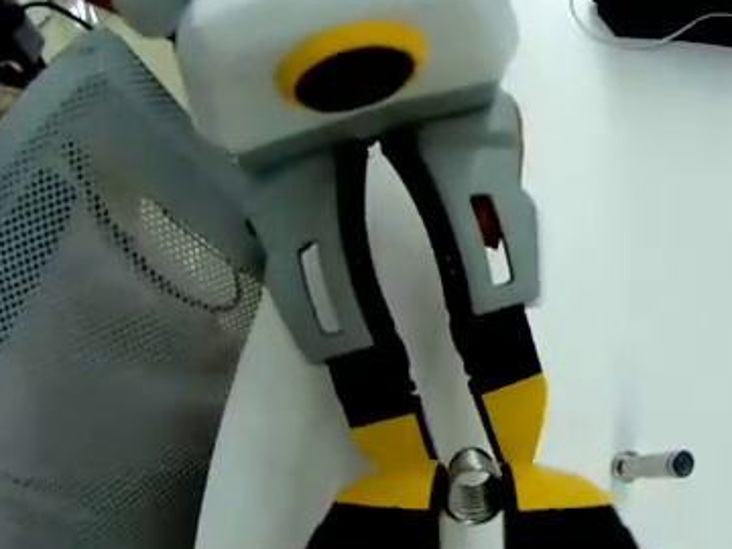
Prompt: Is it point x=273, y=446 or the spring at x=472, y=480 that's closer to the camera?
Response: It's the spring at x=472, y=480.

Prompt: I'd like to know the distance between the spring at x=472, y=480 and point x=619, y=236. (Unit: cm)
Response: The distance is about 18.1 cm.

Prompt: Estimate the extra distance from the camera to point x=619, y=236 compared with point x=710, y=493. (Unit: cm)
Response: Estimated 7.2 cm.

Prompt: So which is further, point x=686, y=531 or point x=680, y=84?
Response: The more distant is point x=680, y=84.

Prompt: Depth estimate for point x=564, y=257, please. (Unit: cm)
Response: Around 22.0 cm.

